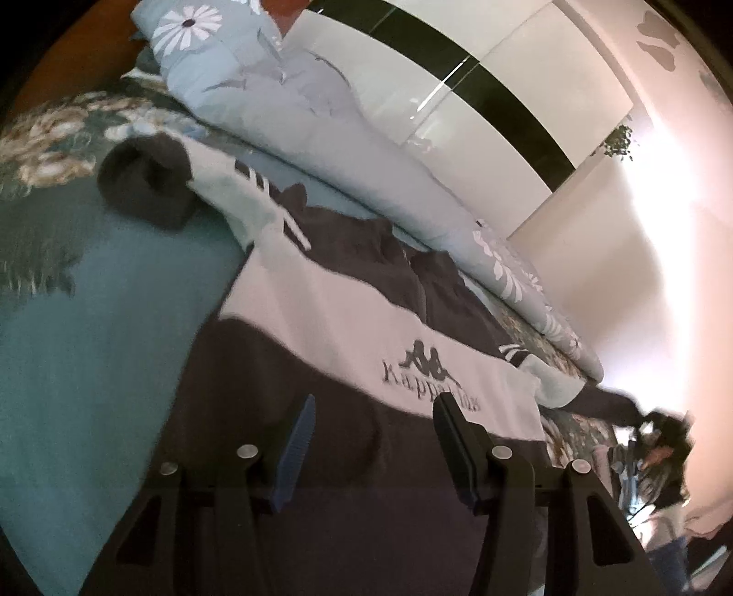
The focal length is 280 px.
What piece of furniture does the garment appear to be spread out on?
Bed

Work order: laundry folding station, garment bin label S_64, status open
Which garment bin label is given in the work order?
The garment bin label is S_64.

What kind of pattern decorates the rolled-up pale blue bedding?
It is decorated with white flowers that look like daisies.

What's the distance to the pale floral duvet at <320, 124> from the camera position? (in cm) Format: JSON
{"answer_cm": 53.3}

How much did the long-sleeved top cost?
The photo doesn't show what the top cost, so I can't tell.

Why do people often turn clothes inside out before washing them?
It helps protect the outer colours and prints from fading and wear.

